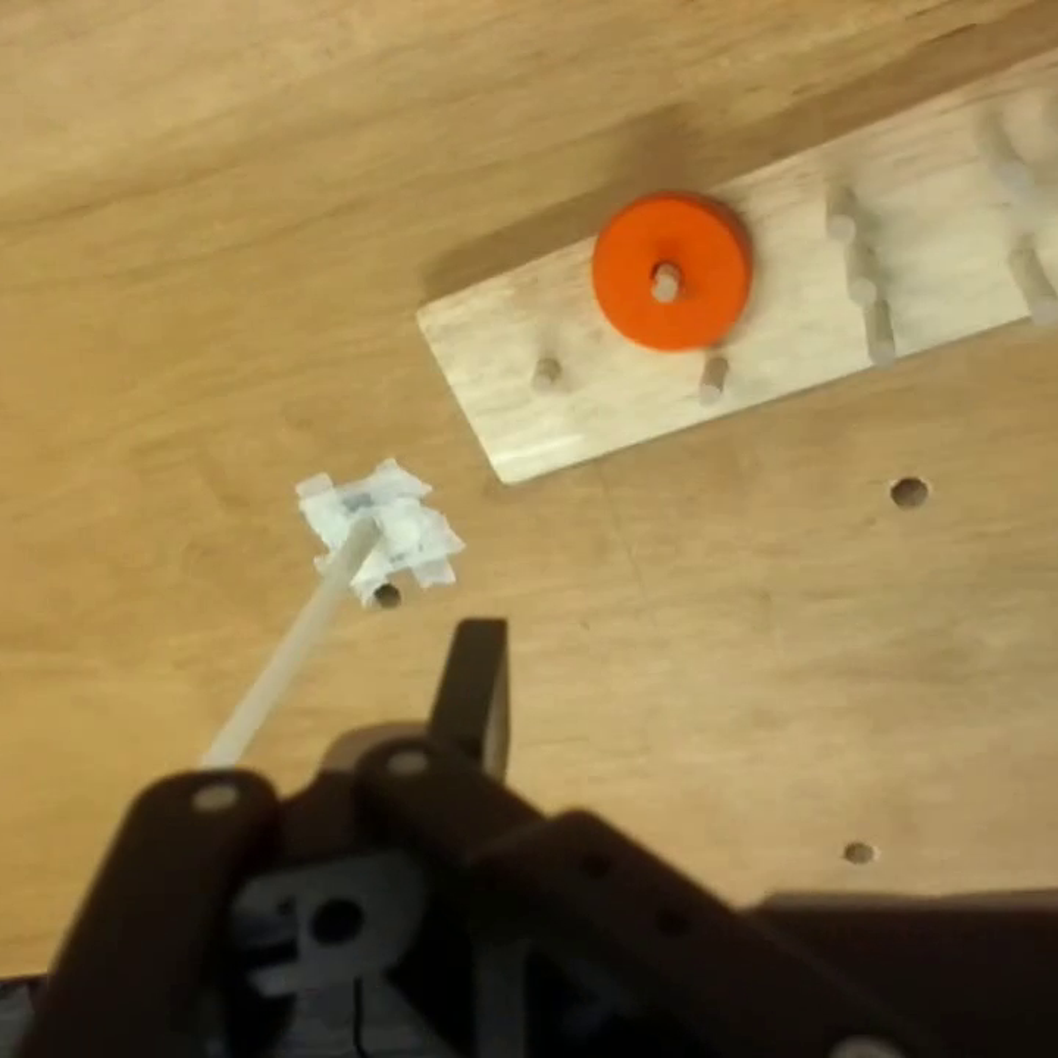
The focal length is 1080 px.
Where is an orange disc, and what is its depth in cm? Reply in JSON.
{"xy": [707, 272], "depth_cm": 24.4}
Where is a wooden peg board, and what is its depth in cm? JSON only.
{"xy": [794, 279], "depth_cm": 25.7}
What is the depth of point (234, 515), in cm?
33.6
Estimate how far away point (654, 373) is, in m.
0.278
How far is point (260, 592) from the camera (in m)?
0.350
